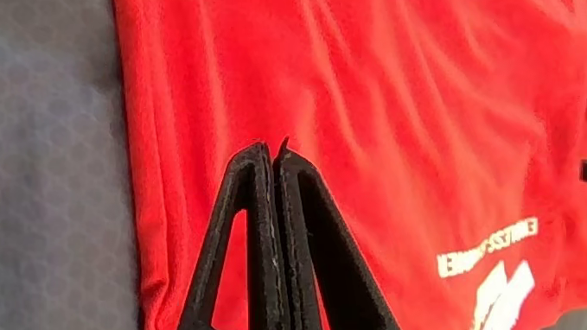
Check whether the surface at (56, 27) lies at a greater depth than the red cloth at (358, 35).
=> no
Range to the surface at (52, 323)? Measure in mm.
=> 158 millimeters
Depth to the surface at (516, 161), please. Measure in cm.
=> 33.7 centimeters
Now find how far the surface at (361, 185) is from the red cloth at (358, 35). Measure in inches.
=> 2.3 inches
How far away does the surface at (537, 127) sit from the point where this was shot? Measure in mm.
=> 355 millimeters
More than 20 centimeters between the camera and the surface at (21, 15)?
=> no
